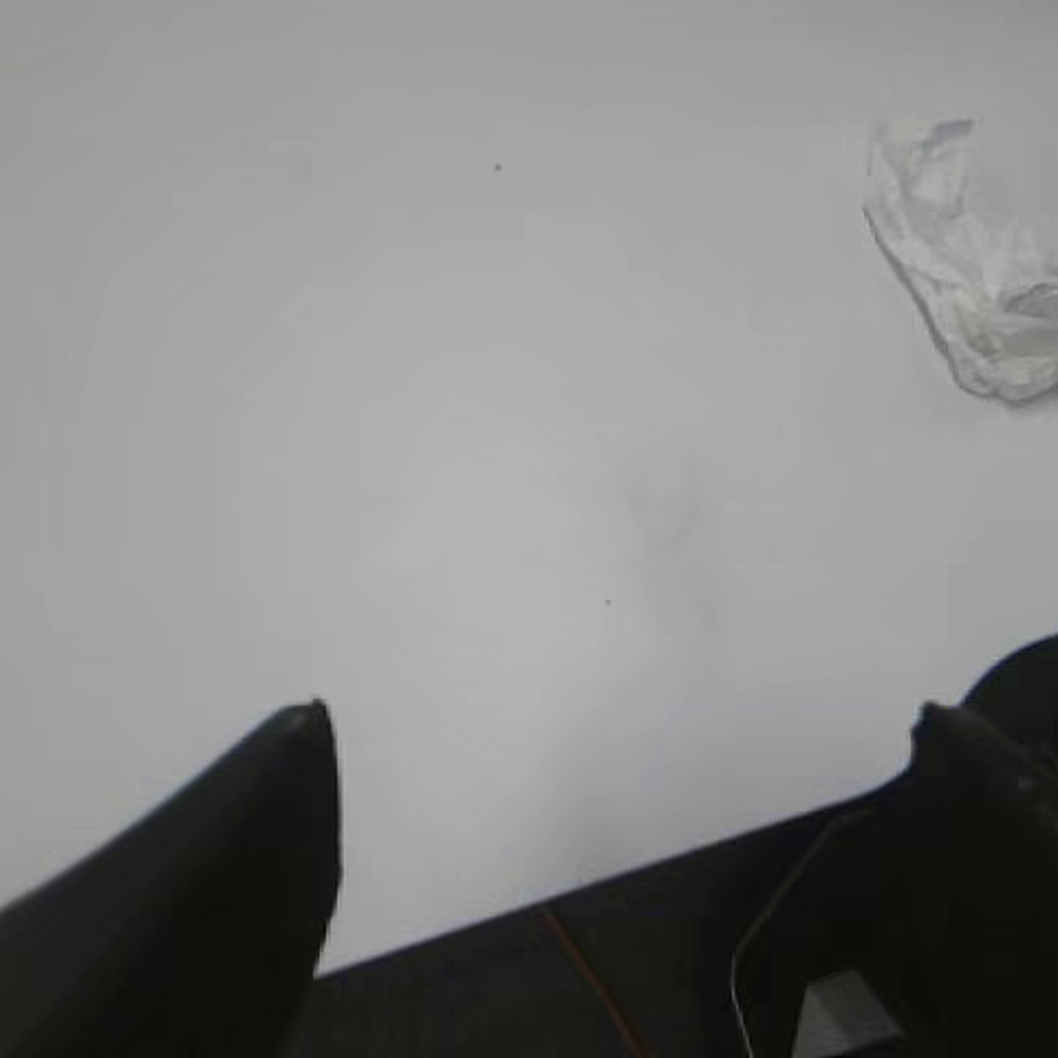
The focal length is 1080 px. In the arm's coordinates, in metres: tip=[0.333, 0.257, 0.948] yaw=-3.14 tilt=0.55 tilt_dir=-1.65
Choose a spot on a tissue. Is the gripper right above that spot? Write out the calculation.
Tissue: at (1008, 320)
Where the gripper would land: (575, 738)
Offset right in the image ≈ 0.131 m
Offset up in the image ≈ 0.129 m
Image right, in the arm's axes = (cos(yaw), sin(yaw)) = (cos(-3.14), sin(-3.14)) = (-1.000, -0.002)
Image up, in the arm's axes = (-sin(yaw), cos(yaw)) = (0.002, -1.000)
Move = offset right × image right + offset up × image up = 0.131 × (-1.000, -0.002) + 0.129 × (0.002, -1.000) = (-0.131, -0.129) m
New position = tip + move = (0.333, 0.257) + (-0.131, -0.129) = (0.202, 0.128) m
Distance to move = √((-0.131)² + (-0.129)²) = 0.184 m
Lined up (within 0.02 m)? 0.184 ≥ 0.02, so no
